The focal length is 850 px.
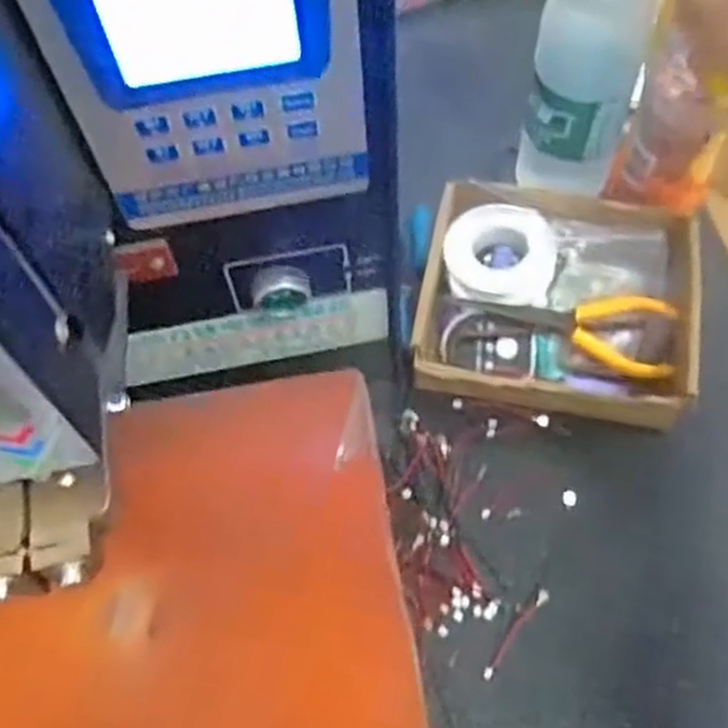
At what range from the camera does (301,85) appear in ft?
1.049

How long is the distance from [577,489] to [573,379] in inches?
2.63

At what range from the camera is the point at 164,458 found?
1.340 feet

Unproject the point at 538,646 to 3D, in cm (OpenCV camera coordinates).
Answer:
(9.8, 15.8, 47.6)

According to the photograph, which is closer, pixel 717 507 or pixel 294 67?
pixel 294 67

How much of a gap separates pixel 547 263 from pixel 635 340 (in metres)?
0.074

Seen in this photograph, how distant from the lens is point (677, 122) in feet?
1.635

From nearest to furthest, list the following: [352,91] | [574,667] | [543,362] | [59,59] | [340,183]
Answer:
1. [59,59]
2. [352,91]
3. [340,183]
4. [574,667]
5. [543,362]

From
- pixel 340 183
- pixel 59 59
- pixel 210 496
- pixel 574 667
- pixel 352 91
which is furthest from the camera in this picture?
pixel 574 667

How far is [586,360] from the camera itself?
1.714 feet

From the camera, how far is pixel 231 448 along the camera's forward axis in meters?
0.426

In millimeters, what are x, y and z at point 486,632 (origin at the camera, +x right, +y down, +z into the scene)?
(69, 150, 478)

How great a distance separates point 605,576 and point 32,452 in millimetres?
342

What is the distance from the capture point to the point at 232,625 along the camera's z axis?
0.399 metres

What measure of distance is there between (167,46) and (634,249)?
0.351m

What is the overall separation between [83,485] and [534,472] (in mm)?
296

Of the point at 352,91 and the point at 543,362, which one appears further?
the point at 543,362

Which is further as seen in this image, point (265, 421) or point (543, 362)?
point (543, 362)

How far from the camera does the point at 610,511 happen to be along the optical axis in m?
0.506

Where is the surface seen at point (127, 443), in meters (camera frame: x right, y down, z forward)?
(-0.110, 0.037, 0.400)

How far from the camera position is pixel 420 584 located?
0.488 metres

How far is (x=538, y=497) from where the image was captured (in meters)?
0.513
